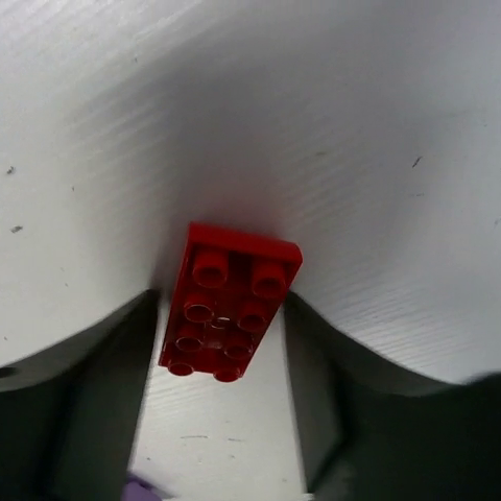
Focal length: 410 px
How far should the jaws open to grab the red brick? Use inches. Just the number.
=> 1.2
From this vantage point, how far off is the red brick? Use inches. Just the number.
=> 4.9
